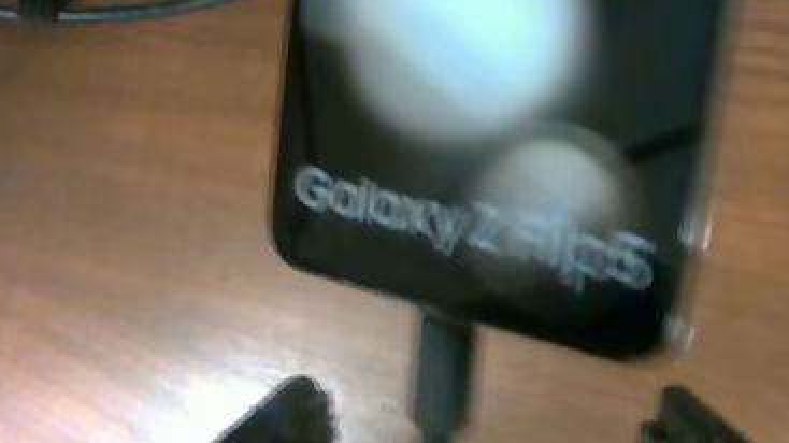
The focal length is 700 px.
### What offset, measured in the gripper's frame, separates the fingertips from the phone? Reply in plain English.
I'd say 3mm right, 46mm up and 27mm forward.

